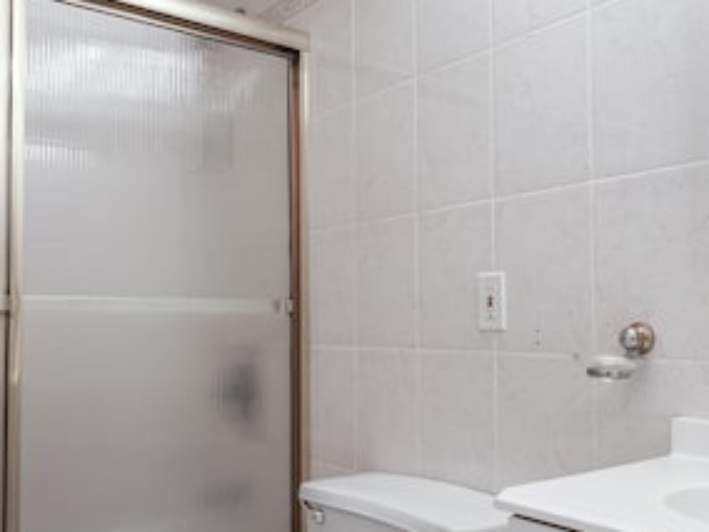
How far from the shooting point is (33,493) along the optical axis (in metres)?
1.53

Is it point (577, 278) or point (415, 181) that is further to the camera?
point (415, 181)

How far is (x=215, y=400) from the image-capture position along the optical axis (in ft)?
5.94

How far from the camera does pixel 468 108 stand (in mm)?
1520

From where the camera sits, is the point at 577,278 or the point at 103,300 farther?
the point at 103,300

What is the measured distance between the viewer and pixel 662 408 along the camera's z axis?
114 centimetres

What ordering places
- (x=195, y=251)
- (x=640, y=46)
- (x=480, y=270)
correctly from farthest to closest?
(x=195, y=251), (x=480, y=270), (x=640, y=46)

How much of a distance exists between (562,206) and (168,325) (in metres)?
0.96

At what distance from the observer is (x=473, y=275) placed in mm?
1489

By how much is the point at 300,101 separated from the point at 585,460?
1.24 m

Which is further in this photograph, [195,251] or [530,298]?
[195,251]

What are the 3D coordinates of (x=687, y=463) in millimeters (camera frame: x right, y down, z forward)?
(500, 296, 1059)

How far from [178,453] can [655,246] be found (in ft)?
3.88

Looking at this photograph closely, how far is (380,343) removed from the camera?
173 cm

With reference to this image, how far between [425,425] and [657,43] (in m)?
0.88

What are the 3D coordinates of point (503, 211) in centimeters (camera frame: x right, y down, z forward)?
(30, -11, 143)

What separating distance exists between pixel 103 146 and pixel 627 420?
4.13 feet

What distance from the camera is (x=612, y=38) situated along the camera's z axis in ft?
4.11

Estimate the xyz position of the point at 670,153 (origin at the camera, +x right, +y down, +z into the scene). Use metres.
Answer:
(0.51, -0.18, 1.16)

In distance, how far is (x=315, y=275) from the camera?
1964mm

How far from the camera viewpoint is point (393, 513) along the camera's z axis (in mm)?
1272

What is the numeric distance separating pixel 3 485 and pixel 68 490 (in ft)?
0.44

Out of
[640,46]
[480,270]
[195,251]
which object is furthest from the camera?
[195,251]
